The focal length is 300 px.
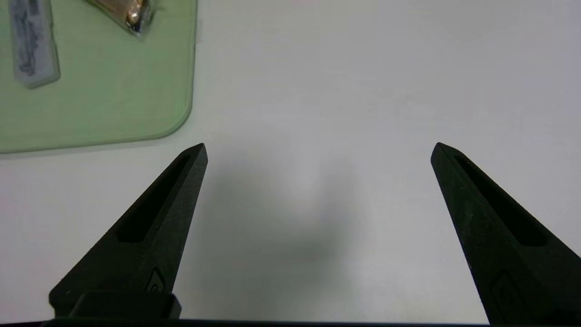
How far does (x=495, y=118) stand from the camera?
254mm

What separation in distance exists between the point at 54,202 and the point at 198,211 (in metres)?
0.133

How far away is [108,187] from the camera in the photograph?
0.259m

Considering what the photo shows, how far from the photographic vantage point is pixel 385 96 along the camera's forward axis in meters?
0.268

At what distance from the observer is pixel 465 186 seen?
0.092 metres

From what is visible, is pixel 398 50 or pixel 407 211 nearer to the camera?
pixel 407 211

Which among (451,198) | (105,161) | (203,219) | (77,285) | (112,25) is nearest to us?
(77,285)

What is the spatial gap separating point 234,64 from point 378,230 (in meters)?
0.206

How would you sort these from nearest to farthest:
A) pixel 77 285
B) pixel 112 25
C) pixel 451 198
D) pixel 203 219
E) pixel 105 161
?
pixel 77 285 → pixel 451 198 → pixel 203 219 → pixel 105 161 → pixel 112 25

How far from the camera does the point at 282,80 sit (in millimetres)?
281

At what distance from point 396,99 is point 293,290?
0.609 ft

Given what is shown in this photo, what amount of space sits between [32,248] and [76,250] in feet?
0.132

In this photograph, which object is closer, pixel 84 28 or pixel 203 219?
pixel 203 219

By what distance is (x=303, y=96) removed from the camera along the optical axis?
0.899 ft

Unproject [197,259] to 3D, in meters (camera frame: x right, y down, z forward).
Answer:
(-0.076, 0.075, 0.234)

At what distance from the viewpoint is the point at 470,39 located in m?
0.282

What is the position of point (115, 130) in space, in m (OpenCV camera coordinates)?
(-0.167, -0.033, 0.275)

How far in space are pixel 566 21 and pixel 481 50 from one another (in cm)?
8.8

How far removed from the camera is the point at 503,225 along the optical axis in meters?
0.077

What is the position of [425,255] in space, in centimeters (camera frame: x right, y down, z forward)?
(10.0, 6.9, 22.2)

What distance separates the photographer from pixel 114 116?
28.0 cm

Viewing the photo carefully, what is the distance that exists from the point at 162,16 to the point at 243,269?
27.7 cm

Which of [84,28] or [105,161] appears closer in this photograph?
[105,161]
